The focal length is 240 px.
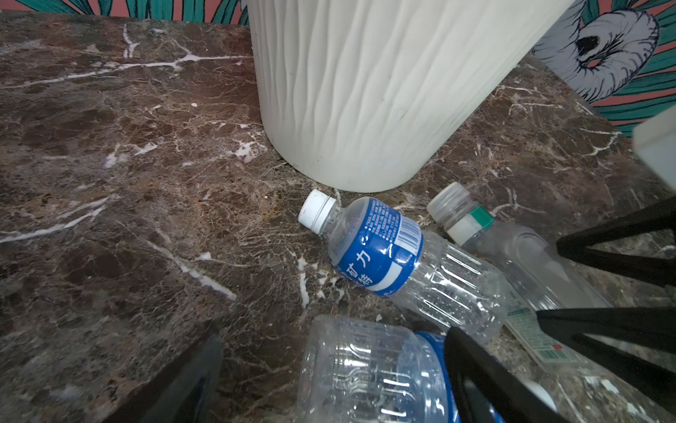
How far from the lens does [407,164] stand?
22.7 cm

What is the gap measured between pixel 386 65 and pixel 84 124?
28.6 centimetres

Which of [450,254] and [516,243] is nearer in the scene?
[450,254]

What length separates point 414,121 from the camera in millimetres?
172

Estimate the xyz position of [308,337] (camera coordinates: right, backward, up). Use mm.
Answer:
(-17, -181, -95)

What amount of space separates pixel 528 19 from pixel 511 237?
0.489 ft

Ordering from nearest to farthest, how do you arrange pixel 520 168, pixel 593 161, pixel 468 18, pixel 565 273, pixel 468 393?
pixel 468 393
pixel 468 18
pixel 565 273
pixel 520 168
pixel 593 161

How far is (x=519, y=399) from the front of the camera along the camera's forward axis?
0.199 ft

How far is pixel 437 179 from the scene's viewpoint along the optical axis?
29.4 centimetres

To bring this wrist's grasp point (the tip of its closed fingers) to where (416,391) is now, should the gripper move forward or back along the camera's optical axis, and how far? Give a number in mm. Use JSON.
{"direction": "forward", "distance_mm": 29}

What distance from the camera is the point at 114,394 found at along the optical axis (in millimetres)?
144

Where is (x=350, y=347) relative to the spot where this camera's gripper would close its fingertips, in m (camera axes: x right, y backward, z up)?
(0.011, -0.035, -0.022)

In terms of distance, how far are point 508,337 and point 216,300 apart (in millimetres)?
254

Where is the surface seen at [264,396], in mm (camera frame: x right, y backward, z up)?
(-44, -159, -120)

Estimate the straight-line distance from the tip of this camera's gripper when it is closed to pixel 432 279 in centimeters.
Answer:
9.8

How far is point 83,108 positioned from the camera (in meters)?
0.238

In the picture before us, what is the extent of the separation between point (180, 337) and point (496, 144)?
0.439 metres

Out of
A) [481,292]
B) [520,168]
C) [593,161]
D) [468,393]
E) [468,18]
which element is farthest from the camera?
[593,161]

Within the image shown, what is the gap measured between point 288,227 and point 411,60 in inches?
6.10

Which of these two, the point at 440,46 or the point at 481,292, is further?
the point at 481,292

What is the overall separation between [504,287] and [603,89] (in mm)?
678

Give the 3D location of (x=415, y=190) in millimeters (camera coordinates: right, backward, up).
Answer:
(99, -278, 15)

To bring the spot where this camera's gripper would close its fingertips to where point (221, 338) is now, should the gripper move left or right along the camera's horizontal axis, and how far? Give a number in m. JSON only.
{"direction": "left", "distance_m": 0.077}

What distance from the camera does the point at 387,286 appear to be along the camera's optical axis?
16.8cm

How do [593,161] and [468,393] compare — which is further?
[593,161]

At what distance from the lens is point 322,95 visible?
16.6cm

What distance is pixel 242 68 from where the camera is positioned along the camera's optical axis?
319 mm
